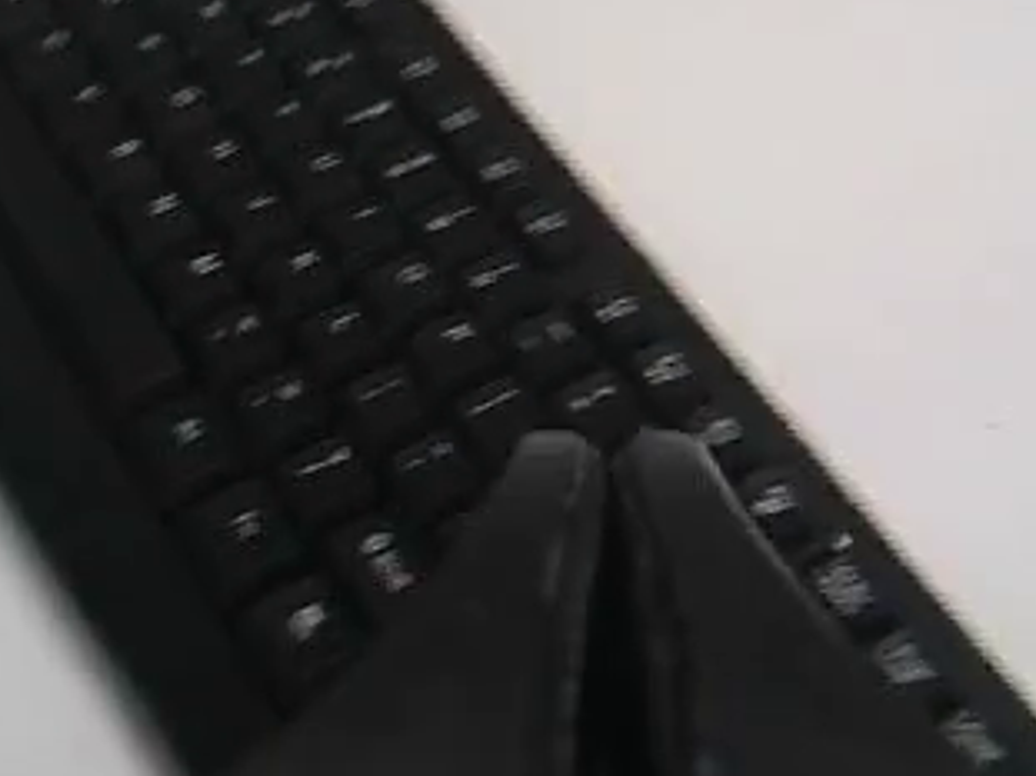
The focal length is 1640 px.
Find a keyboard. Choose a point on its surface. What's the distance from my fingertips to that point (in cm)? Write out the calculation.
Where the fingertips would meet: pixel (604, 640), depth ≈ 12.0 cm
Keyboard: pixel (228, 248), depth ≈ 36.1 cm
Ahead = object depth − fingertip depth = 36.1 − 12.0 = 24.1 cm
Right of the fingertips ≈ -8.0 cm
Down from the fingertips ≈ -1.9 cm
Distance = √(ahead² + right² + down²) = √(24.1² + (-8.0)² + (-1.9)²) = 25.5 cm
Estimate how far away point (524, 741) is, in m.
0.074
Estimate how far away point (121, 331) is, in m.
0.340
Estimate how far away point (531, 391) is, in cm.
35.3
